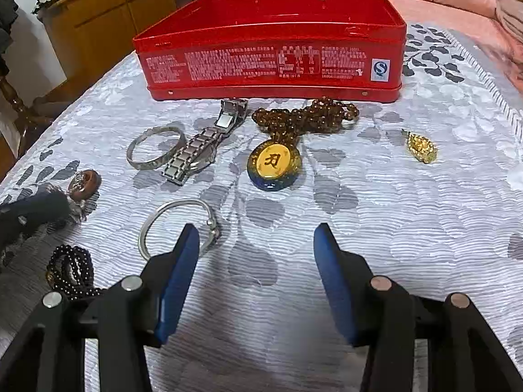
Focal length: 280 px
The pendant at (275, 165) is roughly three centimetres across.
The metal watch at (191, 158) sits nineteen centimetres from the camera.
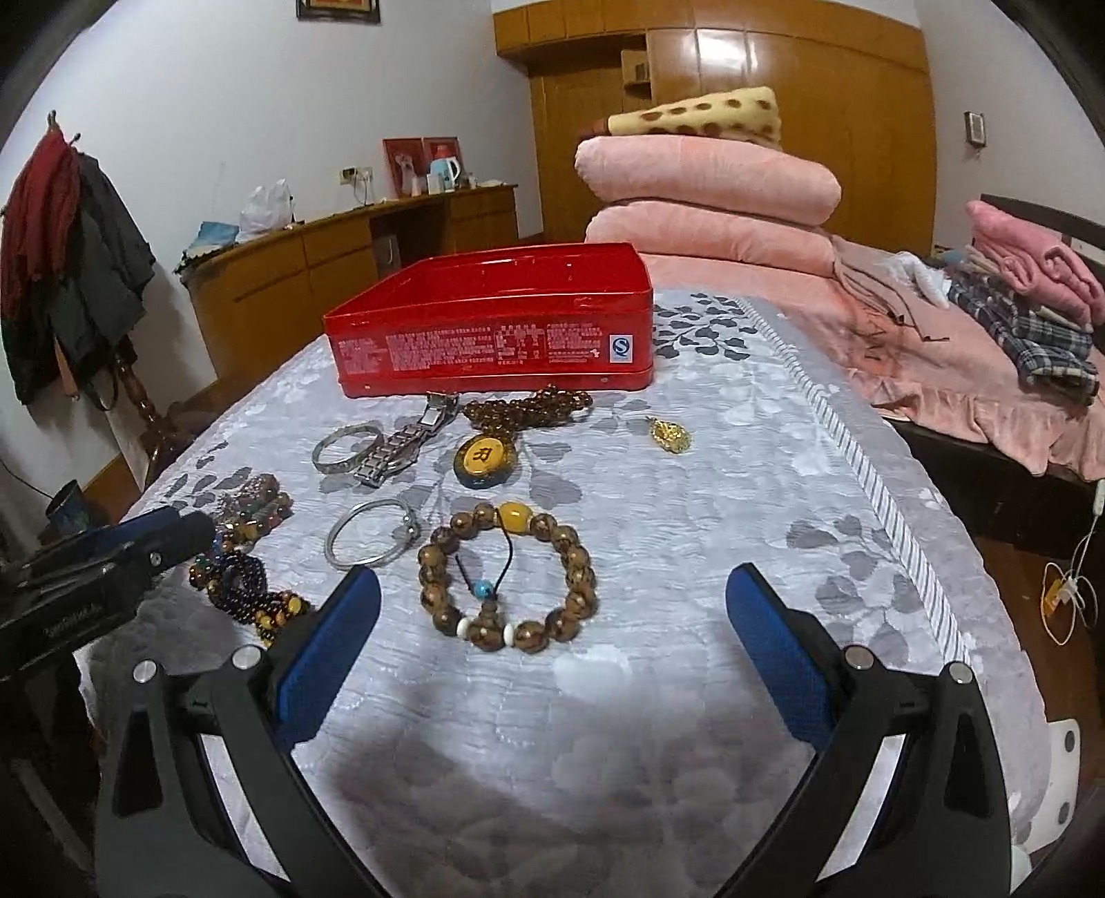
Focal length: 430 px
The pendant at (485, 459) sits twenty-two centimetres from the camera.
